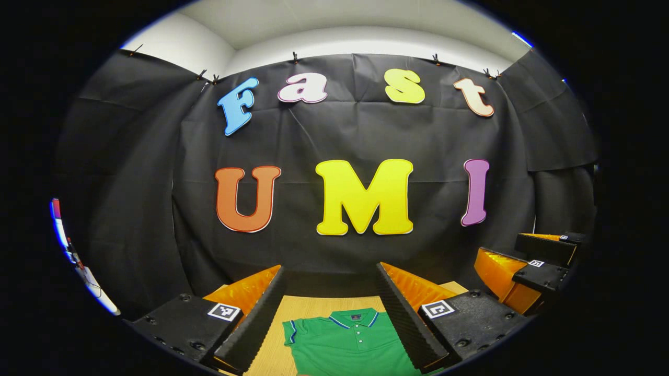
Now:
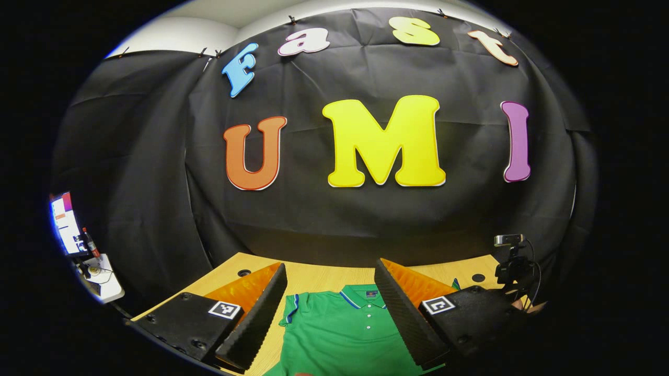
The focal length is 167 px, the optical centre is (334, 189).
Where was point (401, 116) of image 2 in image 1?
[381, 178]
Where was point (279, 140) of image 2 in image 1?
[273, 190]
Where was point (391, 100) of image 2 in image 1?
[374, 162]
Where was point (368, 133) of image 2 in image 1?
[353, 191]
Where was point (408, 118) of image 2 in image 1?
[386, 180]
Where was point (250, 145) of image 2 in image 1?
[243, 189]
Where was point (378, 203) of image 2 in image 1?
[358, 248]
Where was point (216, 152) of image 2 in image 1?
[206, 189]
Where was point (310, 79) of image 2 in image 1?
[306, 134]
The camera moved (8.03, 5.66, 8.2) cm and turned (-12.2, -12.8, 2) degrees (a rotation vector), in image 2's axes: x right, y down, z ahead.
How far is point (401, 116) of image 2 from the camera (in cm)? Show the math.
Match in image 1: (381, 178)
Lens distortion: too large to triangulate
Depth by eye ≈ 36.4 cm
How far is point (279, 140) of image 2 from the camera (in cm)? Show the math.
Match in image 1: (273, 190)
Lens distortion: too large to triangulate
Depth by eye ≈ 44.9 cm
